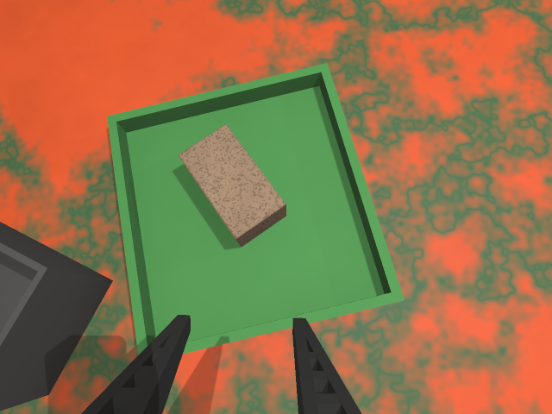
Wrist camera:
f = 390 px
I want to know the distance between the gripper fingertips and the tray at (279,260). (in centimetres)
14.0

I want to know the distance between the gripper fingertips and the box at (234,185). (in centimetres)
13.5

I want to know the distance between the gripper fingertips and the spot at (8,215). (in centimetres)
25.6

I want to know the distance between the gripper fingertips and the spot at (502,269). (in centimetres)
21.7

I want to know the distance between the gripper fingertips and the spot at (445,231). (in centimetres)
19.8

